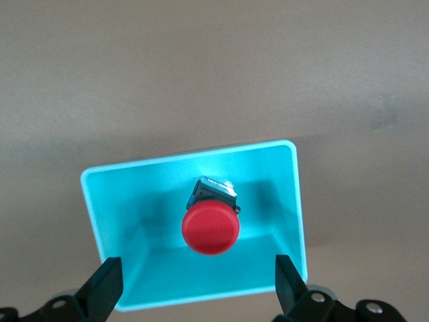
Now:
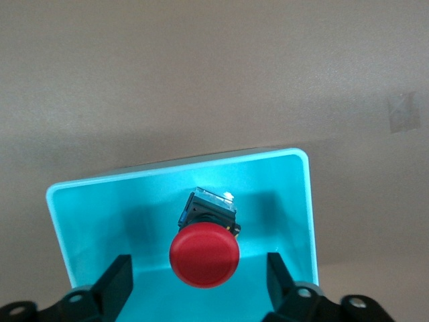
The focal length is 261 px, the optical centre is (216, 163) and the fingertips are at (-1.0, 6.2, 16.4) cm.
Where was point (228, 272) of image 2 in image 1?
[229, 243]
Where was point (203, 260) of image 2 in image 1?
[210, 230]
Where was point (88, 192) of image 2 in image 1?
[111, 178]
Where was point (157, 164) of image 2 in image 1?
[168, 155]
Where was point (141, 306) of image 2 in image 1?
[156, 276]
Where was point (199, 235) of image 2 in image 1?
[206, 211]
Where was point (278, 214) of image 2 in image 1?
[273, 200]
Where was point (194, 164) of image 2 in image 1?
[200, 153]
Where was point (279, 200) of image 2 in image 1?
[274, 188]
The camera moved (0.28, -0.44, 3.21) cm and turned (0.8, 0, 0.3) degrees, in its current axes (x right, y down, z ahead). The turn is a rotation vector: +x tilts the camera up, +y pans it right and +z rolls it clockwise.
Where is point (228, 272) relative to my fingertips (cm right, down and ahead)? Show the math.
Match in image 1: (229, 243)
Lens distortion: small
Without the rotation = (229, 243) rotated by (-0.8, 0, -0.3) degrees = (229, 247)
Shift in y = 247 − 272 = -25 px
Pixels from centre = 247 − 163 = 84 px
Depth = (focal length × move down − pixels from centre × move ahead) ÷ shift = (261 × (-0.44) − 84 × 3.21) ÷ (-25) = (-114.84 − 269.64) ÷ (-25) = -384.48 ÷ (-25) = 15.4 cm
Right of the camera = (x − centre x) × depth ÷ focal length = (228 − 216) × 15.4 ÷ 261 = 0.7 cm
Down from the camera = (y − centre y) × depth ÷ focal length = (272 − 163) × 15.4 ÷ 261 = 6.4 cm
Offset = (right, down, depth) − fingertips = (0.7, 6.4, 15.4) − (-1.0, 6.2, 16.4) = (1.7, 0.2, -1.0) cm
Would closing now pinch that exact spot? yes
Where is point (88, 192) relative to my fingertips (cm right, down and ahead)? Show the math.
Match in image 1: (111, 178)
Lens distortion: small
Without the rotation = (111, 178) rotated by (-0.8, 0, -0.3) degrees = (111, 182)
Shift in x = 111 − 88 = 23 px
Pixels from centre = 111 − 216 = -105 px
Depth = (focal length × move right − pixels from centre × move ahead) ÷ shift = (261 × 0.28 − (-105) × 3.21) ÷ 23 = (73.08 − (-337.05)) ÷ 23 = 410.13 ÷ 23 = 17.8 cm
Right of the camera = (x − centre x) × depth ÷ focal length = (88 − 216) × 17.8 ÷ 261 = -8.7 cm
Down from the camera = (y − centre y) × depth ÷ focal length = (192 − 163) × 17.8 ÷ 261 = 2.0 cm
Offset = (right, down, depth) − fingertips = (-8.7, 2.0, 17.8) − (-1.0, 6.2, 16.4) = (-7.7, -4.2, 1.4) cm
Would closing now pinch that exact spot? no
